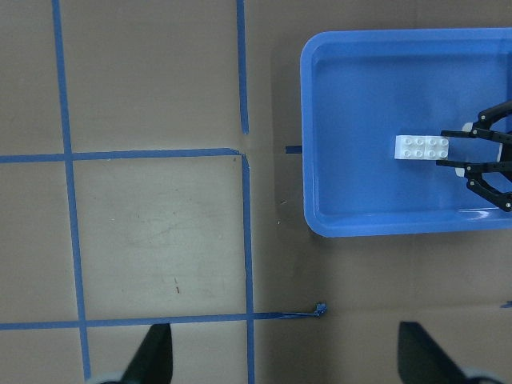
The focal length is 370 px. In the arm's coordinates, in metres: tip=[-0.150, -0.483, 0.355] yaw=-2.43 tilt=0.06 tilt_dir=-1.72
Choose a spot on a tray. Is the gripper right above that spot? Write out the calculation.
Tray: pixel (376, 86)
Spot straight below the gripper: (257, 215)
Gap right in the picture ≈ 0.164 m
Gap up in the picture ≈ 0.175 m
Picture right, in the arm's axes = (cos(yaw), sin(yaw)) = (cos(-2.43), sin(-2.43)) = (-0.757, -0.653)
Picture up, in the arm's axes = (-sin(yaw), cos(yaw)) = (0.653, -0.757)
Move = gap right * picture right + gap up * picture up = 0.164 * (-0.757, -0.653) + 0.175 * (0.653, -0.757) = (-0.010, -0.240) m
Goal = tip + move = (-0.150, -0.483) + (-0.010, -0.240) = (-0.160, -0.723) m
Distance to move = sqrt((-0.010)^2 + (-0.240)^2) = 0.240 m
Lined up (within 0.02 m)? 0.240 >= 0.02, so no
